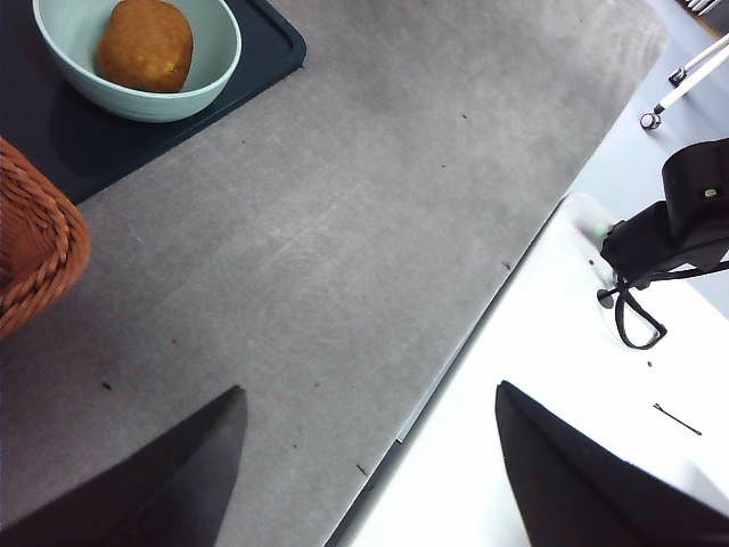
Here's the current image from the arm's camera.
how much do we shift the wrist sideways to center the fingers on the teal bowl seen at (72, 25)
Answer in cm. Left by 20.1 centimetres
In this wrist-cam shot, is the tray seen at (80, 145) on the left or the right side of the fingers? Left
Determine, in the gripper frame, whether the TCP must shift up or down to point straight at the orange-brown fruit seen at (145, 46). Up
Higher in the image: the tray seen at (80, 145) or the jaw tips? The tray seen at (80, 145)
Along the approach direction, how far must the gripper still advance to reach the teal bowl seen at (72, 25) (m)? 0.275 metres
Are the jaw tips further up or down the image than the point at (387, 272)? Down
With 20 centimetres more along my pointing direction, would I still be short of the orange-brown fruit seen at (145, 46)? Yes
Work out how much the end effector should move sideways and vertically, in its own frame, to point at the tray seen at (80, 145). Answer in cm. Left by 19.0 centimetres, then up by 3.1 centimetres
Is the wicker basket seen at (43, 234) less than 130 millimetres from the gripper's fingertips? No
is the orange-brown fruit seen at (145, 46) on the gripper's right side No
